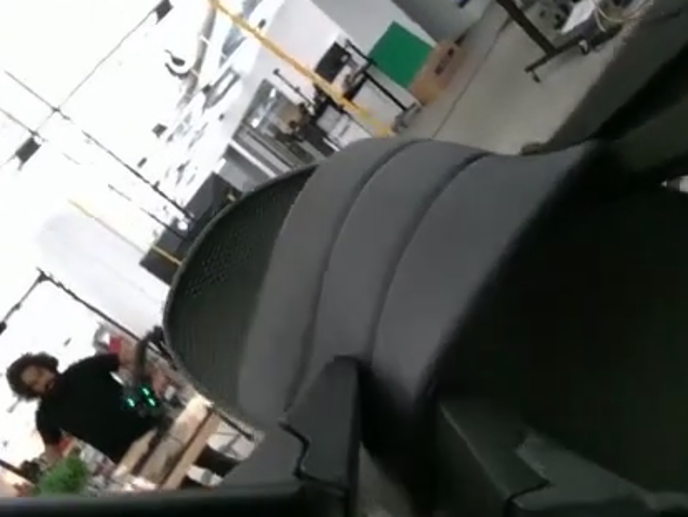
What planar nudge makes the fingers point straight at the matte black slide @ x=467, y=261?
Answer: Right: 12 millimetres, then up: 28 millimetres
